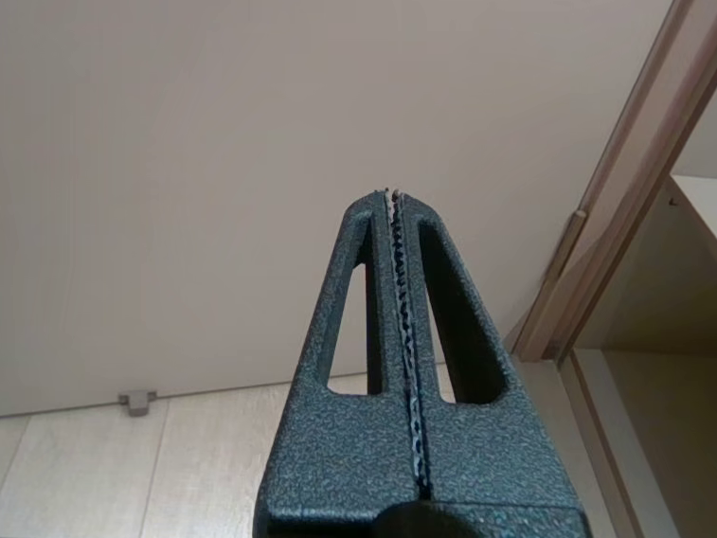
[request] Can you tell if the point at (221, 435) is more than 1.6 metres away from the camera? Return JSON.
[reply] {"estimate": false}
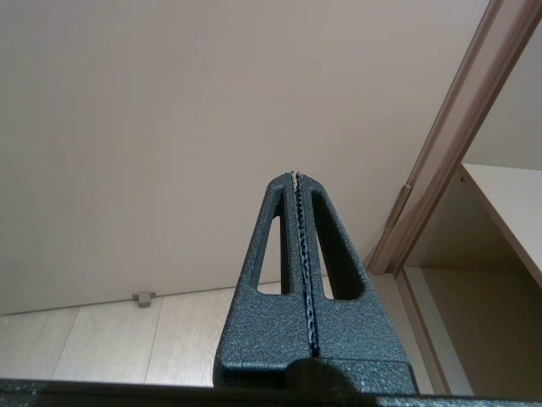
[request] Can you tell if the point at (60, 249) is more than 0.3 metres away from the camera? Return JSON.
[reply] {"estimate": true}
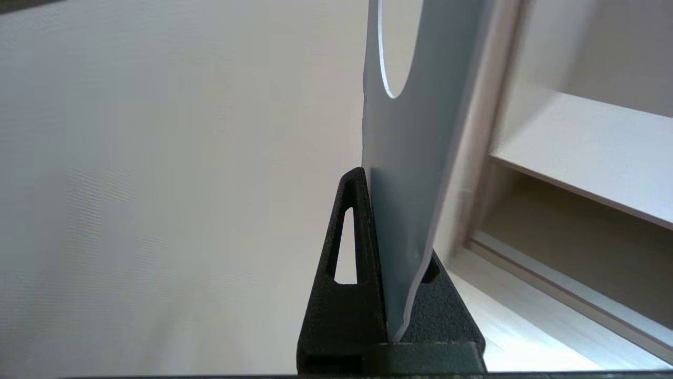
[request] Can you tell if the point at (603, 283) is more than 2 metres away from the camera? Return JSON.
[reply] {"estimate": false}
